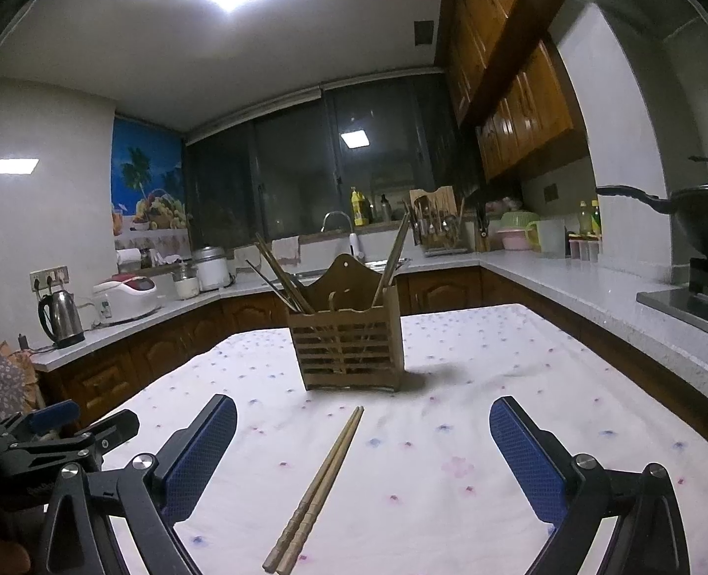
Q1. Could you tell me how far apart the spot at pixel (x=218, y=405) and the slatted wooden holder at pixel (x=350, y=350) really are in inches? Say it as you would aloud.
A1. twelve inches

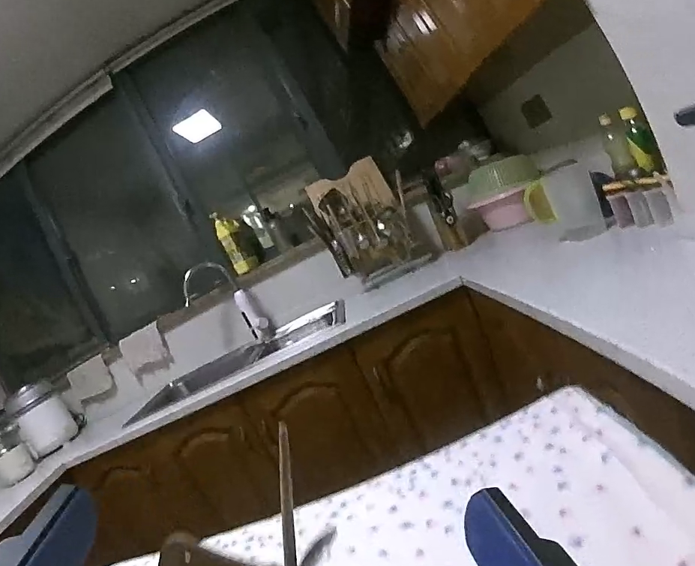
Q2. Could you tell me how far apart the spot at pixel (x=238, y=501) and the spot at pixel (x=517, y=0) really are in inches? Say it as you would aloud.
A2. fifty-nine inches

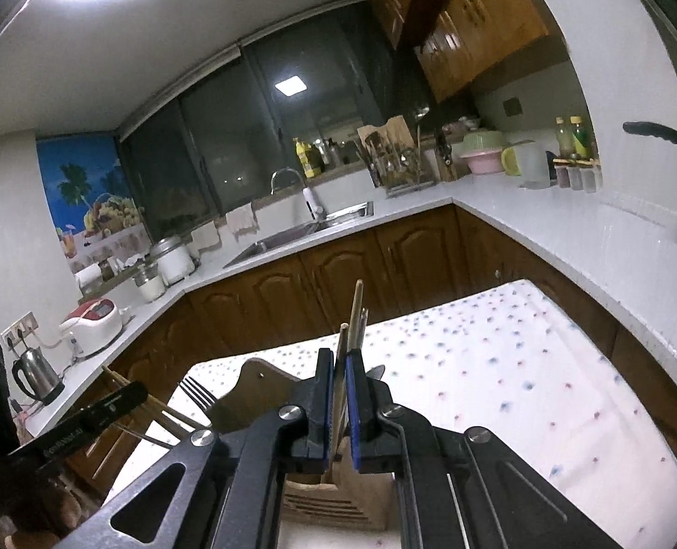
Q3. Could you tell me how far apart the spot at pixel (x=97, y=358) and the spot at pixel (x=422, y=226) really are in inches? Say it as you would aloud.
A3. fifty-nine inches

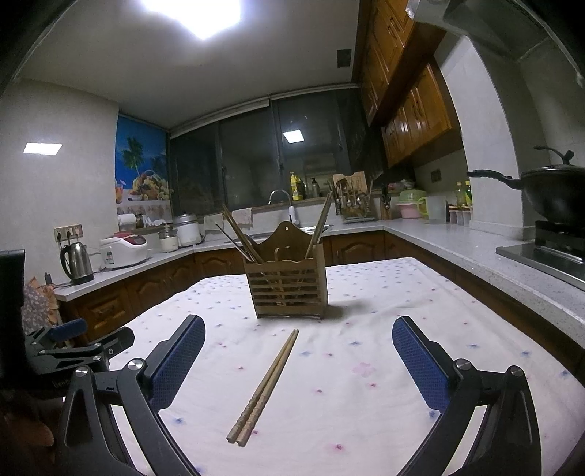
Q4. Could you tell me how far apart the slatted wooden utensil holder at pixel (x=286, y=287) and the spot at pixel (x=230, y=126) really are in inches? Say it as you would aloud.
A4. ninety-three inches

